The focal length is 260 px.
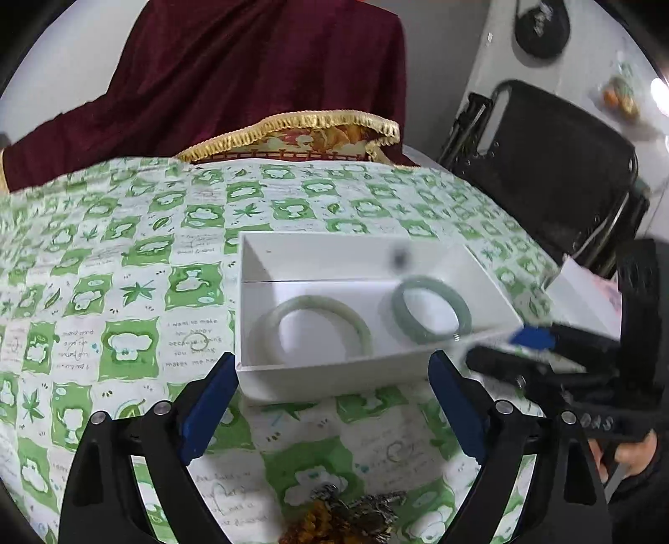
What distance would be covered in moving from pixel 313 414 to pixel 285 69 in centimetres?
39.6

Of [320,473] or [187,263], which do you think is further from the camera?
[187,263]

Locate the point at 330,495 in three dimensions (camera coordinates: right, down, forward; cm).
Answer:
(-0.2, 10.5, 9.6)

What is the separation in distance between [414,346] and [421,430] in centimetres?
6.2

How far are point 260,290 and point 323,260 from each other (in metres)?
0.050

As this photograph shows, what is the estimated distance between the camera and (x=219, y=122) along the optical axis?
11.37 inches

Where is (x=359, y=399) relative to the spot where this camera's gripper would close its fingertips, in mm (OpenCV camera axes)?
(14, 32, 9)

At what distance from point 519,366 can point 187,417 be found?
0.154m

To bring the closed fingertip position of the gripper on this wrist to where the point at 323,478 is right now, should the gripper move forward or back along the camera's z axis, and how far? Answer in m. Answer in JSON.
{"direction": "back", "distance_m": 0.028}

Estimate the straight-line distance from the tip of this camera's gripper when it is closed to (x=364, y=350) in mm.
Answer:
39

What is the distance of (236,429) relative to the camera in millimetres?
111

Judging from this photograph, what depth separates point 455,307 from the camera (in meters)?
0.200

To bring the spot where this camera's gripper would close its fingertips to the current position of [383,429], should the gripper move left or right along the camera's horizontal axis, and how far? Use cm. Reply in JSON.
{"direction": "right", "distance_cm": 2.7}

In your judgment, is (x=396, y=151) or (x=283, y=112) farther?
(x=396, y=151)

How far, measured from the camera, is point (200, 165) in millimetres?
309

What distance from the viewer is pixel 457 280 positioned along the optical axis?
208 millimetres

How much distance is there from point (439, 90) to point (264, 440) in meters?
0.952

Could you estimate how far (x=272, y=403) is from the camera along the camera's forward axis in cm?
12.6

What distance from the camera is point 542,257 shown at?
1.171 ft

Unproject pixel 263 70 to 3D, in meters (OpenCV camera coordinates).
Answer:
(-0.099, -0.294, 0.252)

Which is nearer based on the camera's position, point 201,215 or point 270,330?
point 270,330

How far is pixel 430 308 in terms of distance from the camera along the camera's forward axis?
7.86 inches

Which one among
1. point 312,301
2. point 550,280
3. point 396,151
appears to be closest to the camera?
point 312,301

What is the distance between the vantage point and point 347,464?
0.110 meters

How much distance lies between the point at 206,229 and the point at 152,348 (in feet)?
0.416

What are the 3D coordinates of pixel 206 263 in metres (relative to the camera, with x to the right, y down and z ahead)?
(-0.101, -0.017, 0.185)

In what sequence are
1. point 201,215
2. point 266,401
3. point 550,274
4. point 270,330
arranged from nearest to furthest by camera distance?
point 266,401 < point 270,330 < point 201,215 < point 550,274
